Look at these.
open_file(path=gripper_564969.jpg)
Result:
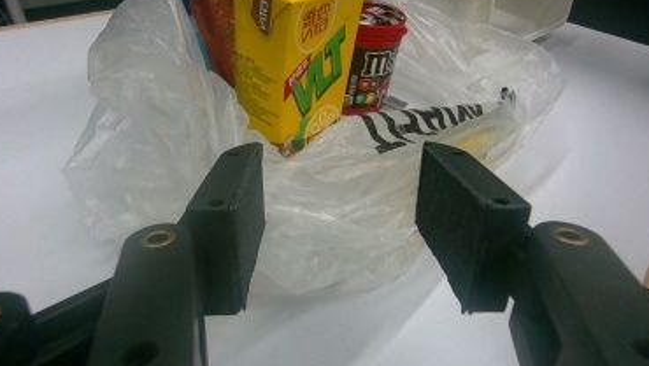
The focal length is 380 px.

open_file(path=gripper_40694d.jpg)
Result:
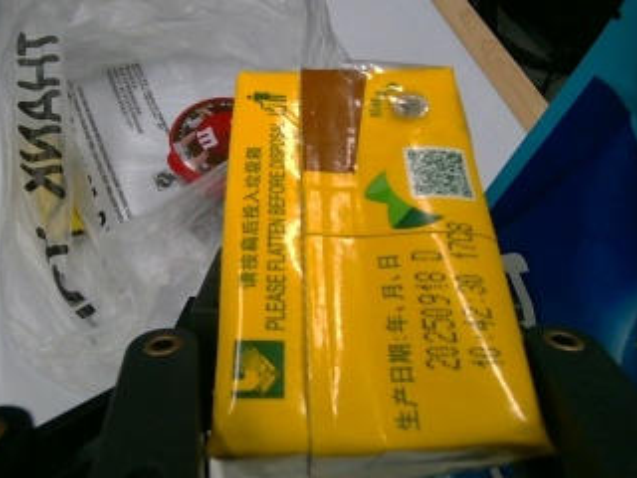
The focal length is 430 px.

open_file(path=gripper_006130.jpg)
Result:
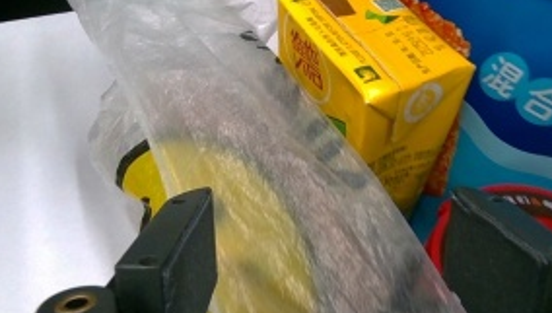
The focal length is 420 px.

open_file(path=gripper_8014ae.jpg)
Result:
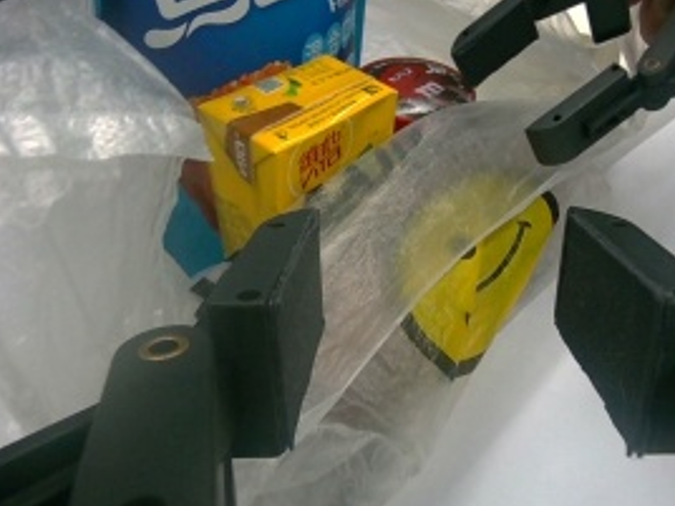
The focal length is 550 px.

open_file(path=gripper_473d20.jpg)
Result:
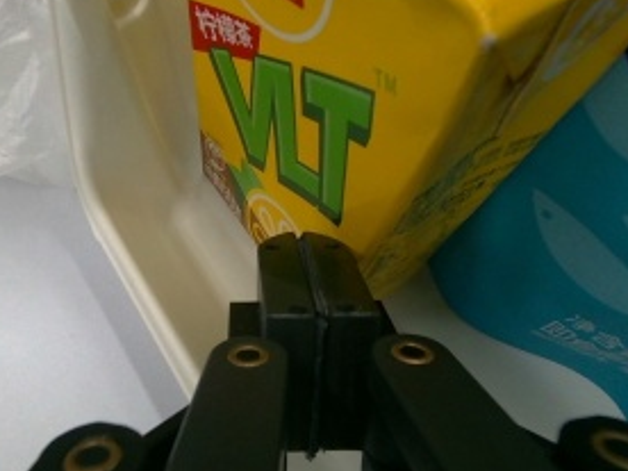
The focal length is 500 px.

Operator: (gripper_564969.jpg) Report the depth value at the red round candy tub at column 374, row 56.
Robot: roughly 27.3 cm
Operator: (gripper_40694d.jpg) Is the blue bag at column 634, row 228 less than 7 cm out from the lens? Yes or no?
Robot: no
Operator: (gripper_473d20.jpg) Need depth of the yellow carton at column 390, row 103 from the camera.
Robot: roughly 6.9 cm
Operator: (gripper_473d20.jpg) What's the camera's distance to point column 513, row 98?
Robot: roughly 6.8 cm
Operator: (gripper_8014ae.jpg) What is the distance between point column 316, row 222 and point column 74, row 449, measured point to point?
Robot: roughly 5.6 cm
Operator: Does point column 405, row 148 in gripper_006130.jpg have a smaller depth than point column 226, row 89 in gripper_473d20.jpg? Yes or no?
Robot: no
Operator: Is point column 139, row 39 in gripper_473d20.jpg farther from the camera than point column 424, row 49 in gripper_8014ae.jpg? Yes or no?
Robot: no
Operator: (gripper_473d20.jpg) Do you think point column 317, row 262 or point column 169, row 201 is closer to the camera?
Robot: point column 317, row 262
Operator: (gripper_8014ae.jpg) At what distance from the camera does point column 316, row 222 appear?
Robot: roughly 10.9 cm
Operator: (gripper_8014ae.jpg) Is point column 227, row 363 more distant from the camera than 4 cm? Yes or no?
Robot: yes
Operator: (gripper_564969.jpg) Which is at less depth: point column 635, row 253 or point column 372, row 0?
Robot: point column 635, row 253
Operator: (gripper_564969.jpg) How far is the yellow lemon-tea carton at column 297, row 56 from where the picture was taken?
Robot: roughly 20.1 cm
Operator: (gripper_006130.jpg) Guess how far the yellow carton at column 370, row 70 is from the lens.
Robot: roughly 12.5 cm
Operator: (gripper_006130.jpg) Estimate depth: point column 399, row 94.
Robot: roughly 12.2 cm
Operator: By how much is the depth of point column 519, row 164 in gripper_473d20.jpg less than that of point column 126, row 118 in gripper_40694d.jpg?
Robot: 23.5 cm
